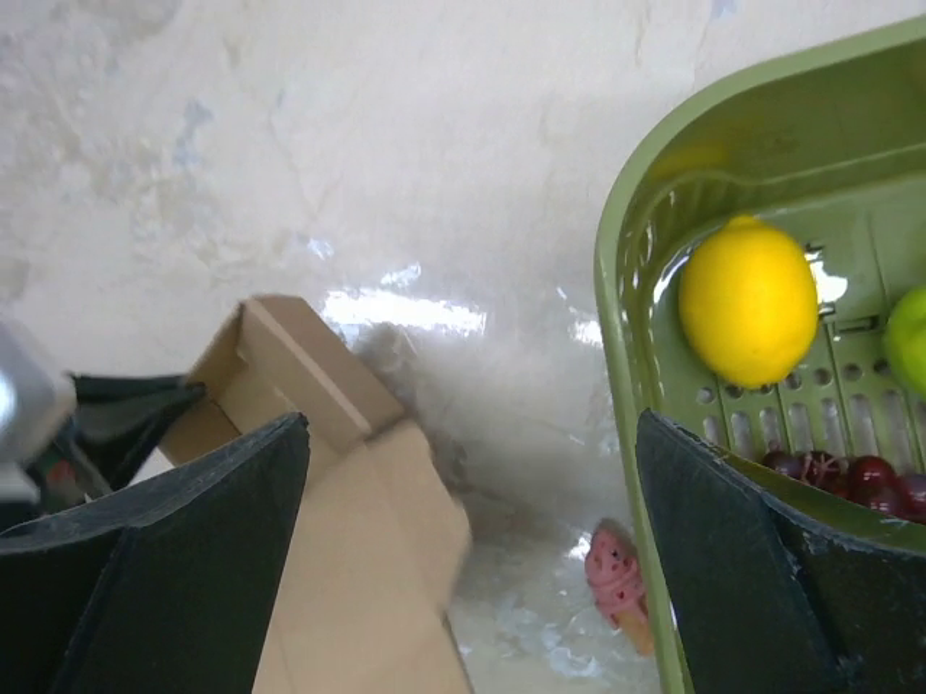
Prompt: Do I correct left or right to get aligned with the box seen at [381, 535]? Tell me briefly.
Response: My answer: left.

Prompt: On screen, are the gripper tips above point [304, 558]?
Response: Yes.

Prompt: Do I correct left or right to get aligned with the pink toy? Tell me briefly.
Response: My answer: right.

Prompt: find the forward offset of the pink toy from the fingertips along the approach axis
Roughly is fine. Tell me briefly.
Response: About 4 cm along the axis.

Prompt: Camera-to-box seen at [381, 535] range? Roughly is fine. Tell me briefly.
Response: It's about 28 cm away.

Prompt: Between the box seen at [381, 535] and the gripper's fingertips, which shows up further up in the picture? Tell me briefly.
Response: The gripper's fingertips are further up in the picture.

